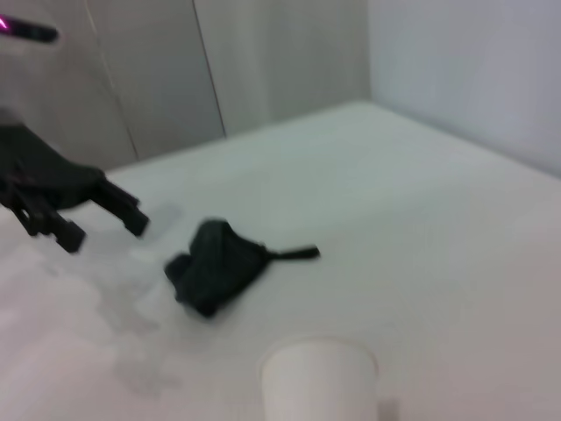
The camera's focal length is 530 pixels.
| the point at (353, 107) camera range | 85 cm |
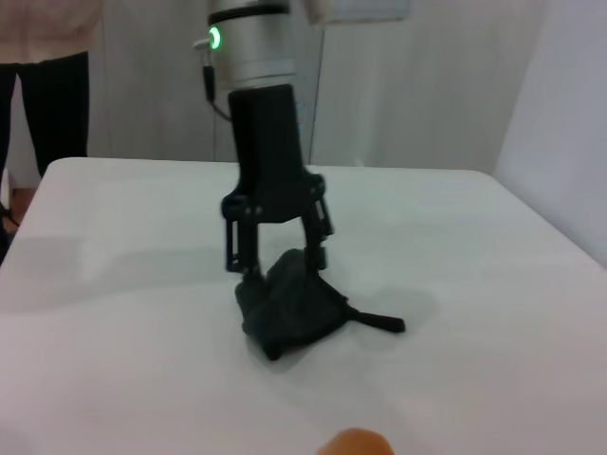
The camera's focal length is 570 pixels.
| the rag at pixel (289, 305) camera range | 44 cm |
